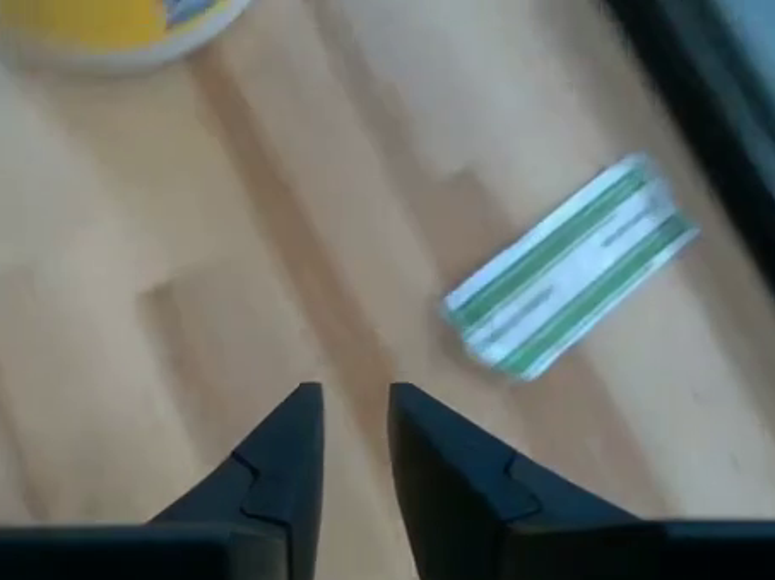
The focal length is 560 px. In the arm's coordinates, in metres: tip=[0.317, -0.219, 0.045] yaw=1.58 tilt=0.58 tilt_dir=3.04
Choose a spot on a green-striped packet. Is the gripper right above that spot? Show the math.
Green-striped packet: at (532, 300)
Spot straight below the gripper: (332, 410)
Gap right in the picture ≈ 0.063 m
Gap up in the picture ≈ 0.033 m
Picture right, in the arm's axes = (cos(yaw), sin(yaw)) = (cos(1.58), sin(1.58)) = (-0.009, 1.000)
Picture up, in the arm's axes = (-sin(yaw), cos(yaw)) = (-1.000, -0.009)
Move = gap right · picture right + gap up · picture up = 0.063 · (-0.009, 1.000) + 0.033 · (-1.000, -0.009) = (-0.034, 0.063) m
Goal = tip + move = (0.317, -0.219) + (-0.034, 0.063) = (0.283, -0.156) m
Distance to move = √((-0.034)² + 0.063²) = 0.072 m
Lined up (within 0.02 m)? 0.072 ≥ 0.02, so no
